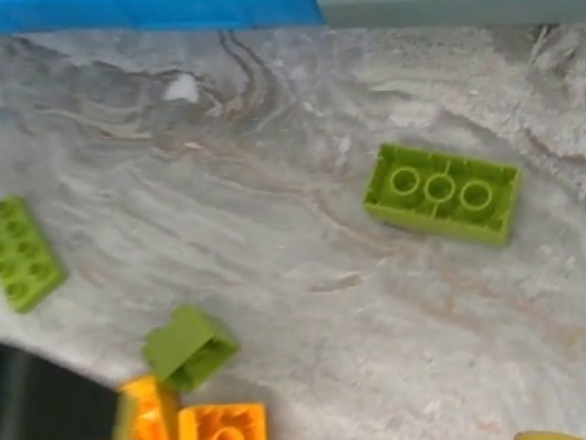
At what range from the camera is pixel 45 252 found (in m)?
0.385

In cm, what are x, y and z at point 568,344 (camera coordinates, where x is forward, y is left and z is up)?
(29.3, -11.3, -5.1)

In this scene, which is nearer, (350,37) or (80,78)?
(350,37)

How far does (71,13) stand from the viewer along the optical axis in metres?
0.402

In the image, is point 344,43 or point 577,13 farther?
point 344,43

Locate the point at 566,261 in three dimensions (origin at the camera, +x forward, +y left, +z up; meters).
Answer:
(0.305, -0.117, -0.018)

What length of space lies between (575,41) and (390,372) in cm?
18.0

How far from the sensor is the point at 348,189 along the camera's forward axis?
1.150ft

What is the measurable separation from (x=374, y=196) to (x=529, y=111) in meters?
0.085

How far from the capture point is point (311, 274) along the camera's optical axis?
341 mm

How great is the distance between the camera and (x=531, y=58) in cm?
34.2

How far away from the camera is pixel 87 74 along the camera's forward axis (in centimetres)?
43.1

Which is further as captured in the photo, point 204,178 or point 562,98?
point 204,178

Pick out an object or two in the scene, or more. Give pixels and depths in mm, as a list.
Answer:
- long lime brick [444, 195]: 322 mm

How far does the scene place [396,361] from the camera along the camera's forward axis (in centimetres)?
31.5

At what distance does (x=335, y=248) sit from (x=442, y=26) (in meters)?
0.117

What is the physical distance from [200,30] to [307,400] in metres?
0.219

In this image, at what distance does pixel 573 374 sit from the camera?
0.289 metres
